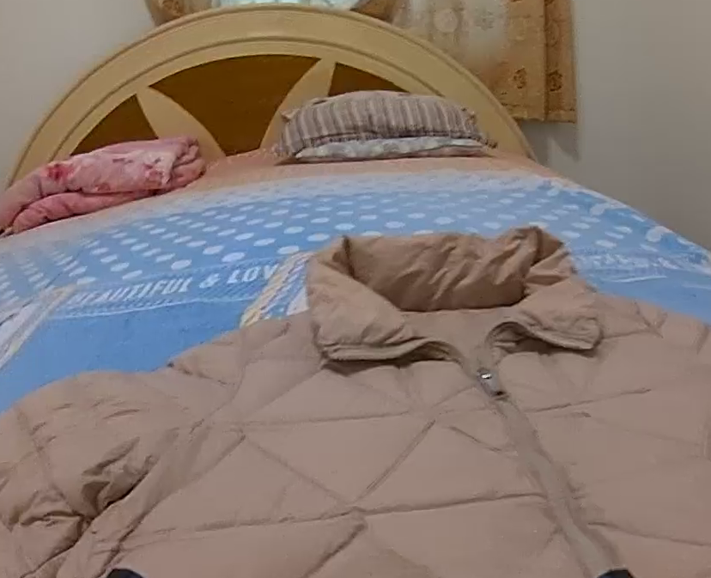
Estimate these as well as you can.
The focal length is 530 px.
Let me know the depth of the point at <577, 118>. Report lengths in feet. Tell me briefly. I'd say 6.0 ft.
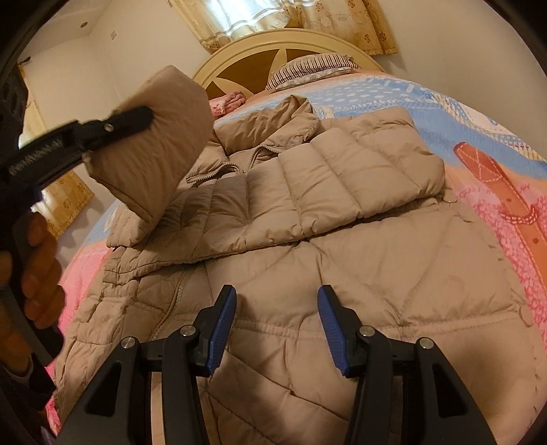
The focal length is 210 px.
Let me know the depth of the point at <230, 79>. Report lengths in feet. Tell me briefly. I'd say 4.5 ft.
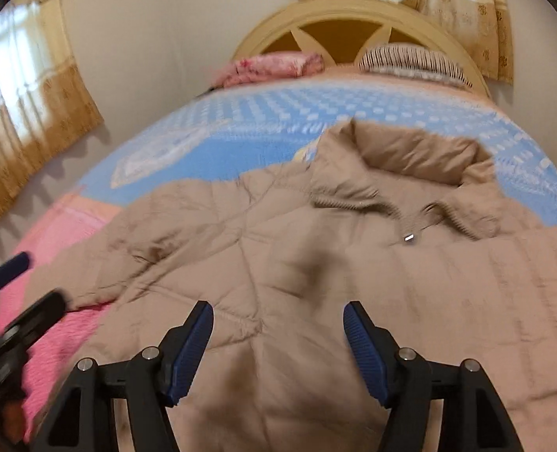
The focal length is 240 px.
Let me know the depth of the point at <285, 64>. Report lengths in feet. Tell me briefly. I'd say 3.3 ft.
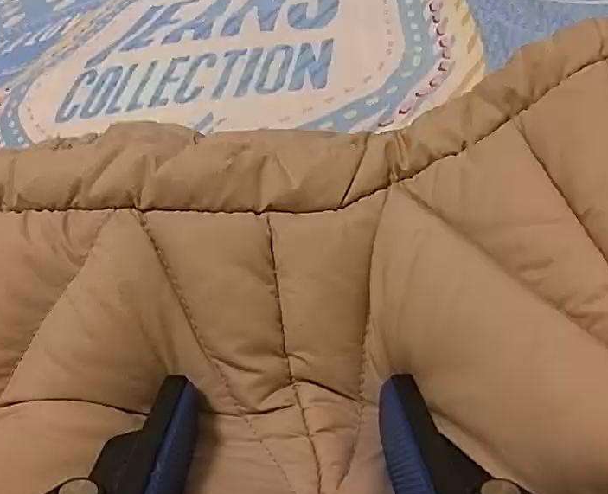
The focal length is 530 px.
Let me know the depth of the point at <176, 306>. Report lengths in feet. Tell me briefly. I'd say 0.4 ft.
